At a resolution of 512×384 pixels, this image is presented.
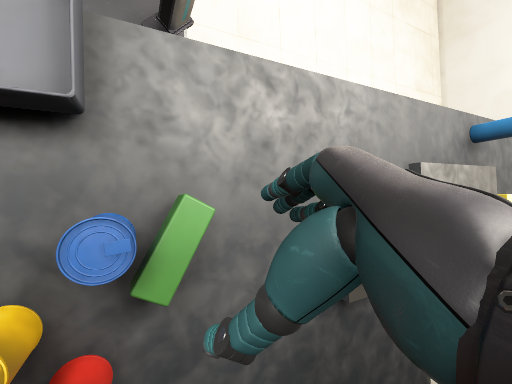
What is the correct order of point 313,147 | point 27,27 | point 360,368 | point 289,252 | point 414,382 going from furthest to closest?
point 414,382
point 360,368
point 313,147
point 27,27
point 289,252

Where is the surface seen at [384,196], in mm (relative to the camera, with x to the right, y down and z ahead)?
(38, 1, 70)

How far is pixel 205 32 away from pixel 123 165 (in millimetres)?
1309

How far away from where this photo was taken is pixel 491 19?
82.05 inches

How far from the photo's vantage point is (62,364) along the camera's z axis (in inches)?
11.48

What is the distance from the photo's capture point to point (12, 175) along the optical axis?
0.908 feet

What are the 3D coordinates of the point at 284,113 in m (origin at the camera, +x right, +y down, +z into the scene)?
(0.054, -0.149, 0.453)

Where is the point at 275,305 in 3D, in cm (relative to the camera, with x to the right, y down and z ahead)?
(0.8, 4.4, 9.2)

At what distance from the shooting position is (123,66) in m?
0.332

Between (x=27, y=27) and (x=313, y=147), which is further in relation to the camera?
(x=313, y=147)

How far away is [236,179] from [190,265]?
0.155 m

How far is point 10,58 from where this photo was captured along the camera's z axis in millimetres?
276

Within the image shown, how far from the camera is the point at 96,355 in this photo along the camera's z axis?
306 mm

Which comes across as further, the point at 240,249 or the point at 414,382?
the point at 414,382

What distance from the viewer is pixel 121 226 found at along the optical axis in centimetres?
25.0

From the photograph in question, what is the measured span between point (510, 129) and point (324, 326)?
2.596 ft

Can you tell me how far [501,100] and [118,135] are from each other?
294.5 centimetres

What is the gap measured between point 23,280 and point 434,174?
835 millimetres

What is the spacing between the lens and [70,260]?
9.05 inches

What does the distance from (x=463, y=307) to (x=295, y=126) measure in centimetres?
44.7

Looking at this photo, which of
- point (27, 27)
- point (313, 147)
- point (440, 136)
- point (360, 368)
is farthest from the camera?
point (440, 136)

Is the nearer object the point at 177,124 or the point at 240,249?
the point at 177,124

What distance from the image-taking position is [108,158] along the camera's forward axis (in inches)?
12.62
